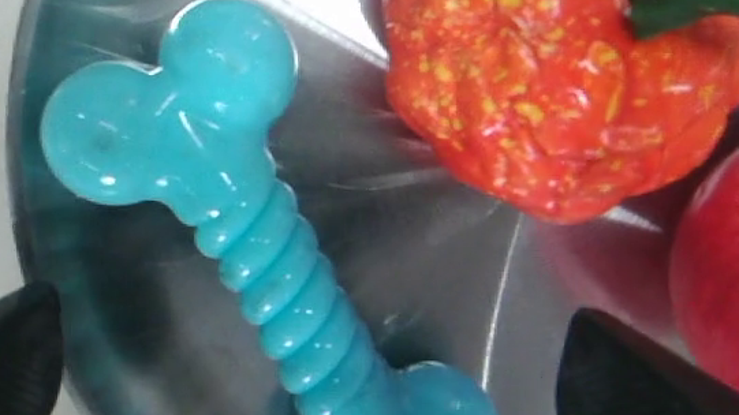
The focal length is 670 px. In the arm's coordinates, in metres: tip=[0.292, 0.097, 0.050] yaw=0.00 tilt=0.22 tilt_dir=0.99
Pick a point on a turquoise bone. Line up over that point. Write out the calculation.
Turquoise bone: at (276, 265)
Spot straight below the gripper: (286, 297)
Error right in the image: about -0.002 m
Error up in the image: about 0.008 m
Image right, in the arm's axes = (cos(yaw), sin(yaw)) = (cos(0.00), sin(0.00)) = (1.000, 0.000)
Image up, in the arm's axes = (-sin(yaw), cos(yaw)) = (0.000, 1.000)
Move = error right * image right + error up * image up = -0.002 * (1.000, 0.000) + 0.008 * (0.000, 1.000) = (-0.002, 0.008) m
Goal = tip + move = (0.292, 0.097) + (-0.002, 0.008) = (0.290, 0.105) m
Distance to move = sqrt((-0.002)^2 + 0.008^2) = 0.008 m
Lined up before the move (within 0.02 m)? 0.008 < 0.02, so yes
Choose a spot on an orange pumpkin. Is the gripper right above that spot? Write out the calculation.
Orange pumpkin: at (548, 55)
Spot straight below the gripper: (286, 297)
Error right in the image: about 0.044 m
Error up in the image: about 0.056 m
Image right, in the arm's axes = (cos(yaw), sin(yaw)) = (cos(0.00), sin(0.00)) = (1.000, 0.000)
Image up, in the arm's axes = (-sin(yaw), cos(yaw)) = (0.000, 1.000)
Move = error right * image right + error up * image up = 0.044 * (1.000, 0.000) + 0.056 * (0.000, 1.000) = (0.044, 0.056) m
Goal = tip + move = (0.292, 0.097) + (0.044, 0.056) = (0.336, 0.153) m
Distance to move = sqrt(0.044^2 + 0.056^2) = 0.071 m
Lined up (within 0.02 m)? 0.071 >= 0.02, so no
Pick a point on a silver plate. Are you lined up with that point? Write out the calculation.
Silver plate: at (452, 272)
Spot straight below the gripper: (286, 297)
Error right in the image: about 0.048 m
Error up in the image: about -0.002 m
Image right, in the arm's axes = (cos(yaw), sin(yaw)) = (cos(0.00), sin(0.00)) = (1.000, 0.000)
Image up, in the arm's axes = (-sin(yaw), cos(yaw)) = (0.000, 1.000)
Move = error right * image right + error up * image up = 0.048 * (1.000, 0.000) + (-0.002) * (0.000, 1.000) = (0.048, -0.002) m
Goal = tip + move = (0.292, 0.097) + (0.048, -0.002) = (0.340, 0.095) m
Distance to move = sqrt(0.048^2 + (-0.002)^2) = 0.048 m
Lined up (within 0.02 m)? 0.048 >= 0.02, so no
